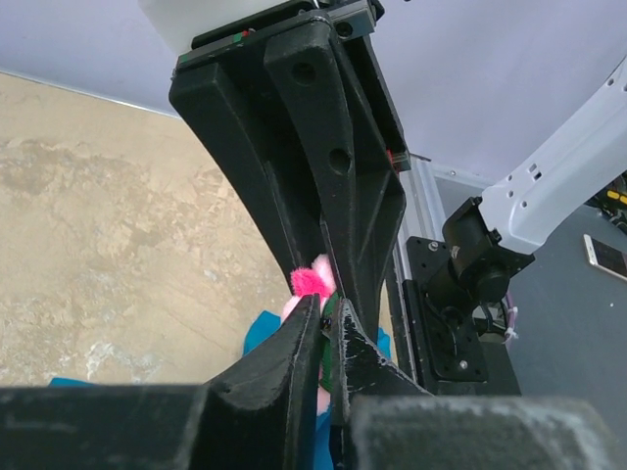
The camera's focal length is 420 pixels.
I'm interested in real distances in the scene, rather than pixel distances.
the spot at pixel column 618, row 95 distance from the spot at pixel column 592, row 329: 0.39 m
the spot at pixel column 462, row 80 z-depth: 0.61 m
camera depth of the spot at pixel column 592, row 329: 0.57 m
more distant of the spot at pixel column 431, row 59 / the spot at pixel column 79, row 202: the spot at pixel column 431, row 59
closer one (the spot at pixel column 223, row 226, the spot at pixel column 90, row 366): the spot at pixel column 90, row 366
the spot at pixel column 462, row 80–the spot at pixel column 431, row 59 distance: 0.06 m
